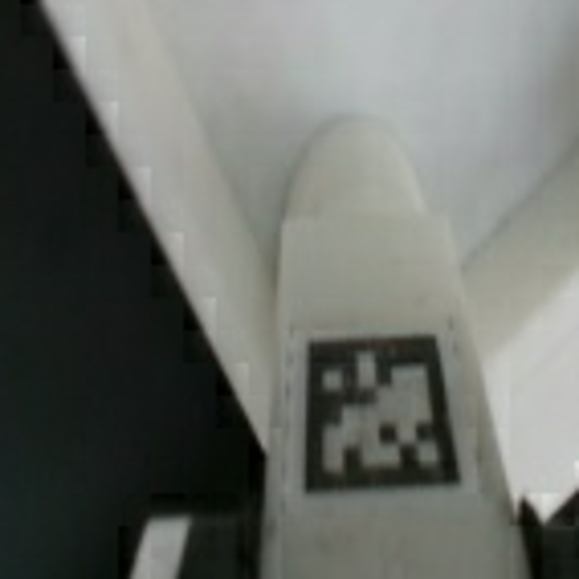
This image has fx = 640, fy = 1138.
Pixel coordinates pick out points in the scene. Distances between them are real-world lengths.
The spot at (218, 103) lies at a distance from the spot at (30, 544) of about 8.3 cm.
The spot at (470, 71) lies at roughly 14.2 cm from the camera.
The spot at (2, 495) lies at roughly 17.1 cm from the camera.
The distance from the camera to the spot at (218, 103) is 14.5 cm.
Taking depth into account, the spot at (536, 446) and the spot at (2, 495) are 13.0 cm apart.
